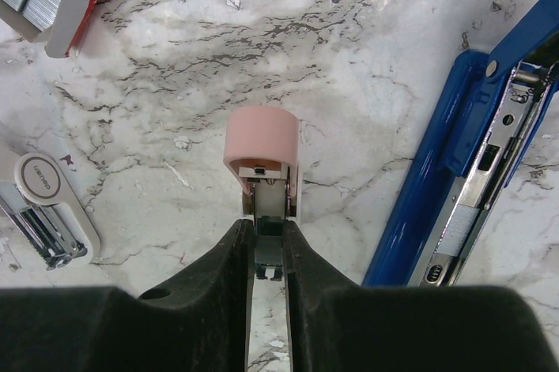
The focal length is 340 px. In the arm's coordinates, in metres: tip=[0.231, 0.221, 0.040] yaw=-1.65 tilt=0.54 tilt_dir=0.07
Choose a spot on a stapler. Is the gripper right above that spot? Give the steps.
Stapler: at (16, 184)
Spot straight below the gripper: (269, 224)
Gap right in the image ≈ -0.115 m
Gap up in the image ≈ 0.018 m
Image right, in the arm's axes = (cos(yaw), sin(yaw)) = (cos(-1.65), sin(-1.65)) = (-0.079, -0.997)
Image up, in the arm's axes = (-sin(yaw), cos(yaw)) = (0.997, -0.079)
Move = gap right * image right + gap up * image up = -0.115 * (-0.079, -0.997) + 0.018 * (0.997, -0.079) = (0.027, 0.113) m
New position = tip + move = (0.231, 0.221) + (0.027, 0.113) = (0.258, 0.334) m
Distance to move = sqrt(0.027^2 + 0.113^2) = 0.116 m
Lined up (within 0.02 m)? 0.116 >= 0.02, so no
